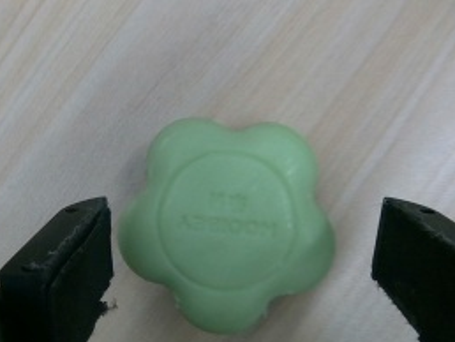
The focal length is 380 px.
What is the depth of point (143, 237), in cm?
10.8
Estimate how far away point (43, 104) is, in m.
0.146
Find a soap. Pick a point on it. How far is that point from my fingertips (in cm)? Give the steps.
Where the fingertips would meet: pixel (242, 223), depth ≈ 11.4 cm
Soap: pixel (226, 235), depth ≈ 10.6 cm
Ahead = object depth − fingertip depth = 10.6 − 11.4 = -0.8 cm
Right of the fingertips ≈ -0.5 cm
Down from the fingertips ≈ 0.3 cm
Straight-line distance = √(ahead² + right² + down²) = √((-0.8)² + (-0.5)² + 0.3²) = 1.0 cm
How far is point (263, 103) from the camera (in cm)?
14.2
